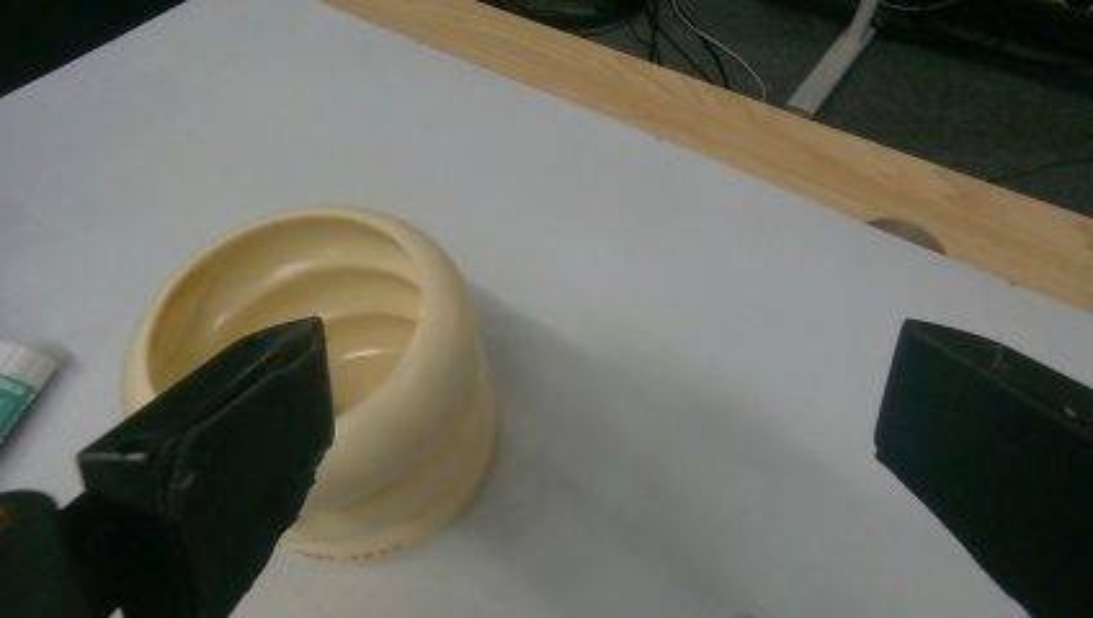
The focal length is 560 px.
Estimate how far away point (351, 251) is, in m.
0.197
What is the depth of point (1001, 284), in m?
0.281
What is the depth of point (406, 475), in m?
0.166
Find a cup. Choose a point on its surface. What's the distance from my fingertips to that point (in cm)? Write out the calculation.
Where the fingertips would meet: at (589, 341), depth ≈ 11.2 cm
Cup: at (426, 348), depth ≈ 15.4 cm
Forward = object depth − fingertip depth = 15.4 − 11.2 = 4.2 cm
Right of the fingertips ≈ -4.1 cm
Down from the fingertips ≈ 0.5 cm
Straight-line distance = √(forward² + right² + down²) = √(4.2² + (-4.1)² + 0.5²) = 5.9 cm
